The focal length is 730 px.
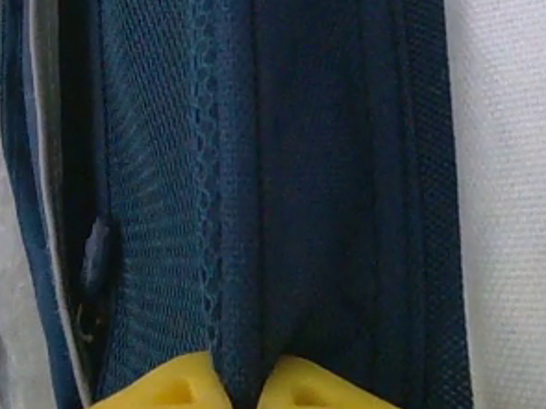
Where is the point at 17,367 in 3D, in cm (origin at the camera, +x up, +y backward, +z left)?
(-10.5, -47.7, 16.6)

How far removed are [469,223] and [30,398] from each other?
40.7 centimetres

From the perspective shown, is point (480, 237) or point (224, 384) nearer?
point (224, 384)

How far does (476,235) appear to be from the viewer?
0.387 ft

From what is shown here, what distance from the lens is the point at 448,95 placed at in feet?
0.40

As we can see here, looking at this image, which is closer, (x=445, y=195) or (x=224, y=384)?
(x=224, y=384)

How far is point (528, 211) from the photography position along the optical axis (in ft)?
0.37

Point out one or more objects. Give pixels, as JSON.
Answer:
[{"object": "backpack", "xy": [300, 60]}]

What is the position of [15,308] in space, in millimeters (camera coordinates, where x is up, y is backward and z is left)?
(-67, -477, 168)

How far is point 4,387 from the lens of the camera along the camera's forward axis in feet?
1.63

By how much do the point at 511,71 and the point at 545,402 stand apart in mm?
50

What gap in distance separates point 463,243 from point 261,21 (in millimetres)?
52

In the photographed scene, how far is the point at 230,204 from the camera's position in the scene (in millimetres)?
89

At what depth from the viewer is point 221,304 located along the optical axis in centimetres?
9.0

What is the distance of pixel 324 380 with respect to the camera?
86 millimetres

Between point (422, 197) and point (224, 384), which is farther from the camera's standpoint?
point (422, 197)

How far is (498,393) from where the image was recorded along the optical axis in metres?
0.11

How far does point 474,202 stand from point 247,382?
5.3 cm
